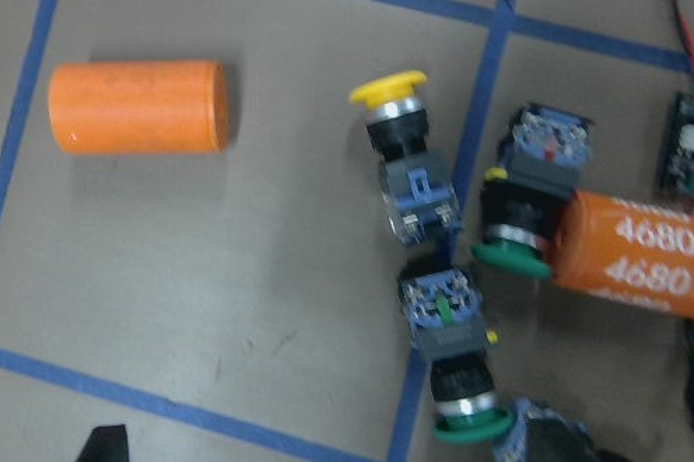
If the yellow-capped button @ column 395, row 132 and the green-capped button @ column 528, row 209 swapped places, would the yellow-capped button @ column 395, row 132 end up farther right in the picture?
1: yes 2: no
1
Should a person facing the camera turn left to look at the green-capped button @ column 528, row 209?
1: yes 2: no
1
Which of the green-capped button @ column 528, row 209 or the yellow-capped button @ column 395, row 132 leaves more empty space between itself and the bottom of the image?
1: the green-capped button 2: the yellow-capped button
2
